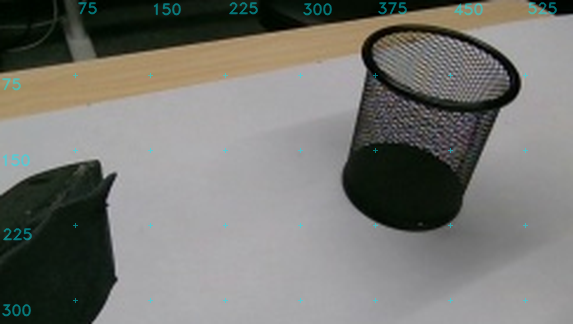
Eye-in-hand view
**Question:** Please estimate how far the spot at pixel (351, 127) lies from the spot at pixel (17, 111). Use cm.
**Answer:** Approx. 25.6 centimeters

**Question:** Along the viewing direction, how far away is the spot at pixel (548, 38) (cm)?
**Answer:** Approx. 55.6 centimeters

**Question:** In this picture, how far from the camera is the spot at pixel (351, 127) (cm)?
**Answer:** Approx. 39.5 centimeters

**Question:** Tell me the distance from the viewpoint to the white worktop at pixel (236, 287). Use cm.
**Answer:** Approx. 27.6 centimeters

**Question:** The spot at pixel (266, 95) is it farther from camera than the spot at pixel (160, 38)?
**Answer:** No

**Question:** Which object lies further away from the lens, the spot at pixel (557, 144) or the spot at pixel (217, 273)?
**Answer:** The spot at pixel (557, 144)

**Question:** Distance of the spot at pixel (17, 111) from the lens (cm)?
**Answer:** Approx. 40.5 centimeters

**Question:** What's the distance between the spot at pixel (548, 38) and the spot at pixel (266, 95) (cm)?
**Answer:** Approx. 34.9 centimeters

